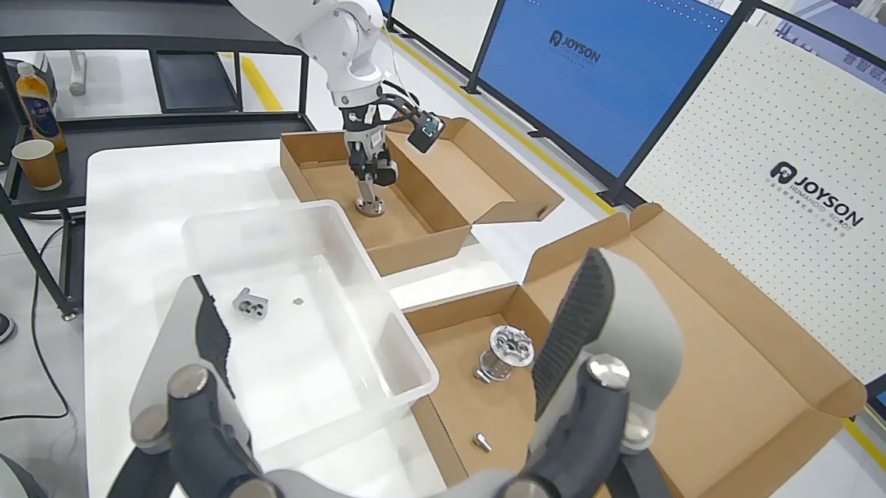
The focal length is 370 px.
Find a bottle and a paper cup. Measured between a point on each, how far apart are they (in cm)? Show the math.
Bottle: at (32, 89), depth: about 78.2 cm
Paper cup: at (35, 157), depth: about 74.3 cm
Offset across the image: about 17.7 cm
Depth offset = 78.2 - 74.3 = 3.9 cm
Distance = sqrt(offset across the image^2 + depth offset^2) = sqrt(17.7^2 + 3.9^2) = 18.1 cm
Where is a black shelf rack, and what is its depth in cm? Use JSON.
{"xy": [111, 21], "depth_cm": 66.5}
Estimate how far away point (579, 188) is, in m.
2.03
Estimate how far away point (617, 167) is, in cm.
199.1
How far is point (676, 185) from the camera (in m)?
1.77
